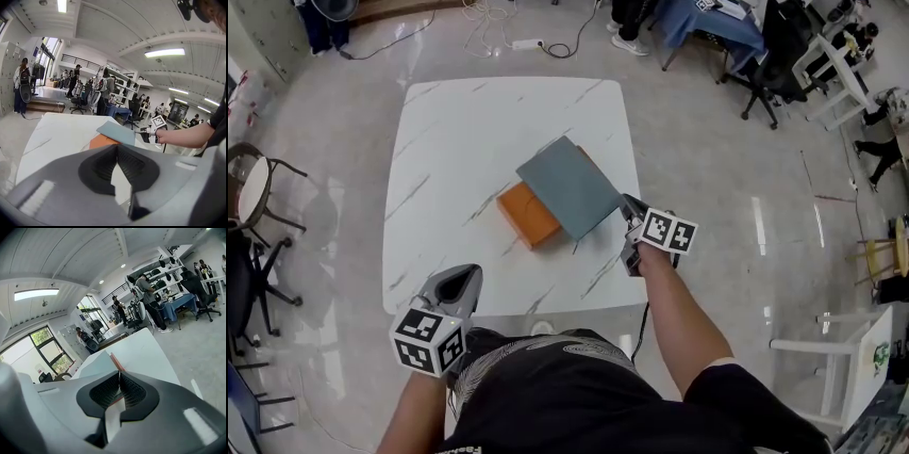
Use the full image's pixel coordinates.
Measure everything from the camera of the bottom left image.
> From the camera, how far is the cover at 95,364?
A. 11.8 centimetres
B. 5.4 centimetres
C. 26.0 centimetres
C
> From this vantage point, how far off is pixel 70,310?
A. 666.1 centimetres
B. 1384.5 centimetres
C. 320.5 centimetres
C
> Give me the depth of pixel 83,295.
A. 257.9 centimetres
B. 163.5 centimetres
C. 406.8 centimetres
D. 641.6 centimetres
A
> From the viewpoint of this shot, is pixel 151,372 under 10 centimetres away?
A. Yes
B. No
B
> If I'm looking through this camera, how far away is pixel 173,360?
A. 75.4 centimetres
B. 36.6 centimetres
A
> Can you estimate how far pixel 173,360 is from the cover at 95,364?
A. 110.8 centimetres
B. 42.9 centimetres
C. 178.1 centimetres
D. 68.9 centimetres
A
